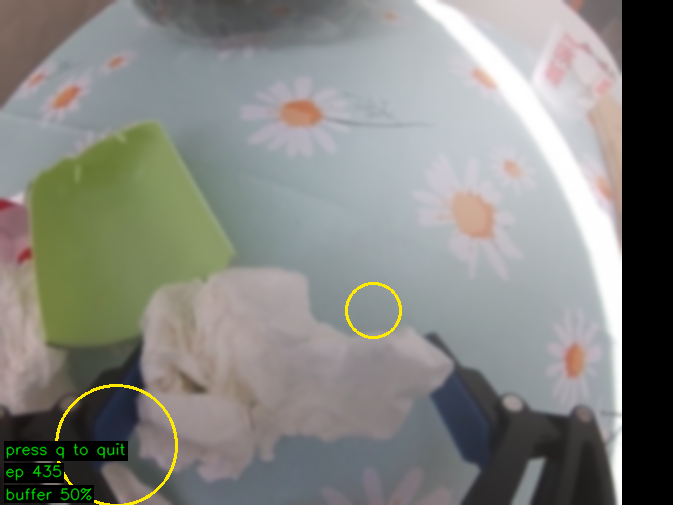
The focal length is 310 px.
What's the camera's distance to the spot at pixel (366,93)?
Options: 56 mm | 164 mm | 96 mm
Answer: 164 mm
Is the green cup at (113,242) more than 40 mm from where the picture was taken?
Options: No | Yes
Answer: Yes
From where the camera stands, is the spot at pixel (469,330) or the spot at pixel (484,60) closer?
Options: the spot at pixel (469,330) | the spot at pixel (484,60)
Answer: the spot at pixel (469,330)
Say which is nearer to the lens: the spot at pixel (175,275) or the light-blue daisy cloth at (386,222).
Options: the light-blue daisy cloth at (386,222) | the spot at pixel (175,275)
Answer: the spot at pixel (175,275)
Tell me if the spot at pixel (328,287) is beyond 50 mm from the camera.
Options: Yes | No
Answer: Yes
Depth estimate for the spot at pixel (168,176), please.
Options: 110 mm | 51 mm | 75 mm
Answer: 110 mm
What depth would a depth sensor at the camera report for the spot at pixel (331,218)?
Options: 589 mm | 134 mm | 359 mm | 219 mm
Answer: 134 mm
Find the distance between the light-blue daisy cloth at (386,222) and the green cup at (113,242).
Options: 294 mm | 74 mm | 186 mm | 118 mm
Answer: 118 mm
